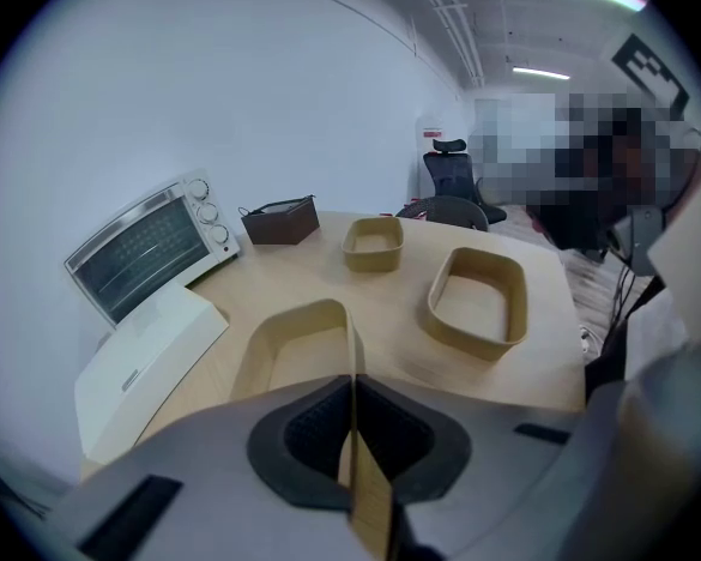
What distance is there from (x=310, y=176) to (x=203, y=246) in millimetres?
665

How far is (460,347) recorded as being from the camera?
17.8 centimetres

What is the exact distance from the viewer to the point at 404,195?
1.658 metres

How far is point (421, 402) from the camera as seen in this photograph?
0.231ft

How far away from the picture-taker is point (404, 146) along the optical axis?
4.729 ft

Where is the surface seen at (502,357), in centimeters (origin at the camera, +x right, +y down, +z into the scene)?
(17.6, 8.9, 16.2)

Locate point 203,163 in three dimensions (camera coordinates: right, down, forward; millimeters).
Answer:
(-528, -423, 474)

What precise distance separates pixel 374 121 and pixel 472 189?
110.1 cm

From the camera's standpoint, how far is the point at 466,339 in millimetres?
165

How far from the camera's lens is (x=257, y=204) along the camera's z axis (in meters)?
0.691

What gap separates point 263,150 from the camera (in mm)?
626

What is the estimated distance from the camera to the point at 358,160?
106.7 centimetres

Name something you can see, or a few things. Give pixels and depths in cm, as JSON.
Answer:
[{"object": "tan oval container", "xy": [290, 350], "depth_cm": 17.1}]

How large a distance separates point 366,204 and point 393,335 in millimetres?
1201

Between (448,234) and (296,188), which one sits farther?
(296,188)

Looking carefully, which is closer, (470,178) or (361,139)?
(361,139)

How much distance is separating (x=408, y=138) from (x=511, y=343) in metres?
2.000

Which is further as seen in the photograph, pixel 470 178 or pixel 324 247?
pixel 470 178
